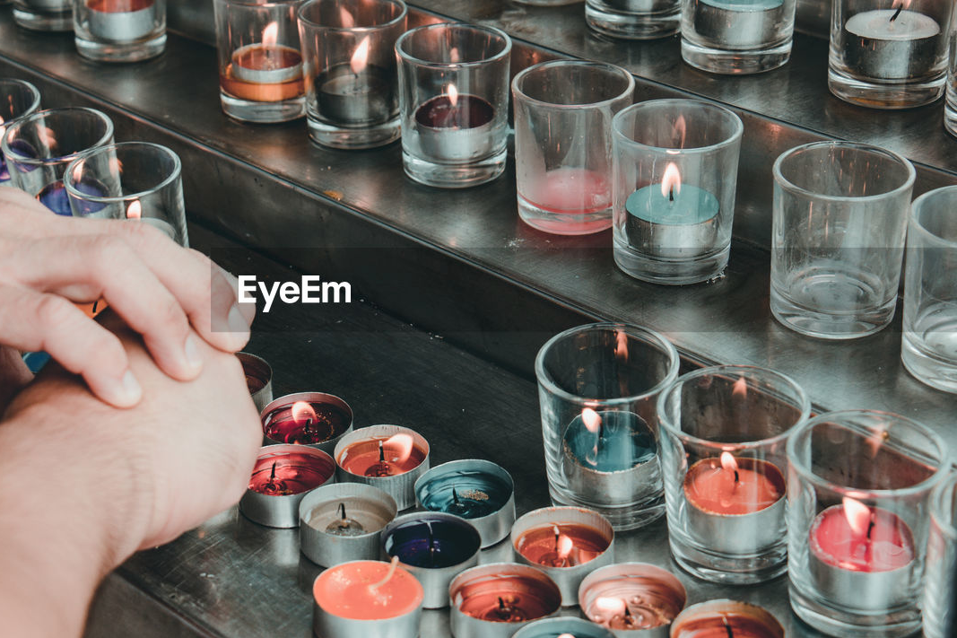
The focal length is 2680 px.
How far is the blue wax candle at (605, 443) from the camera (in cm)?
104.3
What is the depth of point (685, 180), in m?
1.12
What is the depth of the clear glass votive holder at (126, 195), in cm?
116.9
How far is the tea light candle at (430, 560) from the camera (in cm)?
104.1
